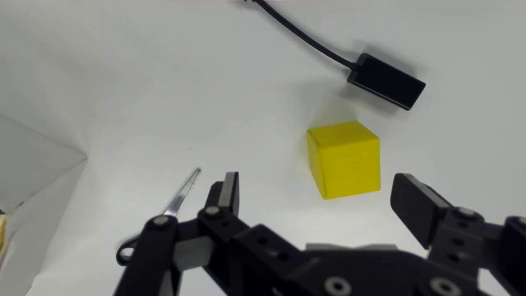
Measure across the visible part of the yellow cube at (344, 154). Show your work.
Physical size ≈ 6.7 cm
Endpoints: (339, 123), (351, 195)
Size in pixels = √((351 - 339)² + (195 - 123)²) = 73 px
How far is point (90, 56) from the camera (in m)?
0.241
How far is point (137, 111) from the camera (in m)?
0.259
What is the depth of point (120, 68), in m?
0.245
